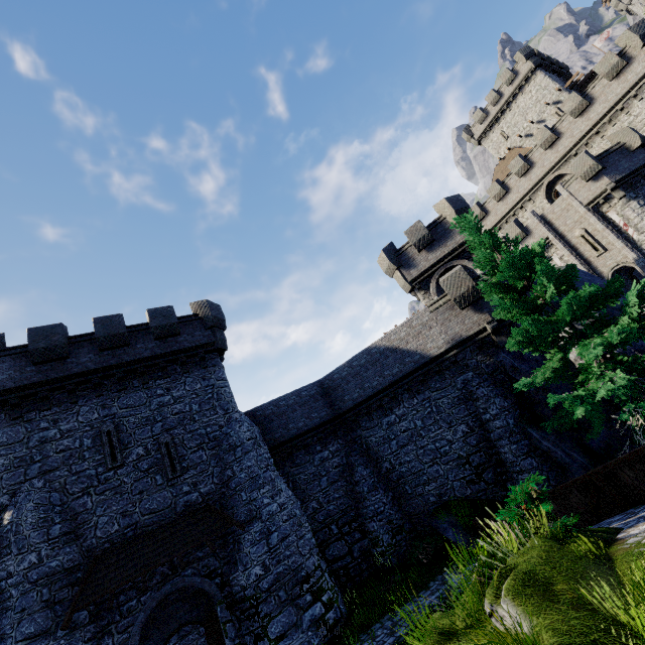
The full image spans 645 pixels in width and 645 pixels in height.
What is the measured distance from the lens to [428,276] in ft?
73.9

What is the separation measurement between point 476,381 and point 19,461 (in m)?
20.7

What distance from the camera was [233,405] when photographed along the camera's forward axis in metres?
17.7

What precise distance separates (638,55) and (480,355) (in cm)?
2887

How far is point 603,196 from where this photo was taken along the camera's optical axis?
25266mm

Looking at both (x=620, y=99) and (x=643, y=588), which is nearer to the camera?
(x=643, y=588)

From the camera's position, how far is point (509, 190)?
113 feet

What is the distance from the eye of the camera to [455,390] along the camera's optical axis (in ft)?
56.3

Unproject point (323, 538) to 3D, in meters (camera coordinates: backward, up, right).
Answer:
(-17.55, -11.76, 0.03)

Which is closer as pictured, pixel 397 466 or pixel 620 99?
pixel 397 466

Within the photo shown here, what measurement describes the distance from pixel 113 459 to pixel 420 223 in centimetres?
2218

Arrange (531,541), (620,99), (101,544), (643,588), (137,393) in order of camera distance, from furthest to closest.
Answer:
(620,99)
(137,393)
(101,544)
(531,541)
(643,588)

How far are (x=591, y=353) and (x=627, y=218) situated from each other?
24.1 metres

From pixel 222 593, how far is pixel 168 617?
7.44 feet

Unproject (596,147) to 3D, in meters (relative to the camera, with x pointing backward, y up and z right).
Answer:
(-28.36, 15.38, 24.06)

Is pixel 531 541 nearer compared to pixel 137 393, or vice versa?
pixel 531 541

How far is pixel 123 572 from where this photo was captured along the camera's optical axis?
1209 centimetres

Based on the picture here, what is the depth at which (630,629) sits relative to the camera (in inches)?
142

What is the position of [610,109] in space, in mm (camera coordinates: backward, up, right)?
(-26859, 17752, 23964)

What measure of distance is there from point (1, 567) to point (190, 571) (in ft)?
21.0

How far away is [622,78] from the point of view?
25.9 metres

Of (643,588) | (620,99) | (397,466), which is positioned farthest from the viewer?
(620,99)

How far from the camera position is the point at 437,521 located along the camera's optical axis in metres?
16.2
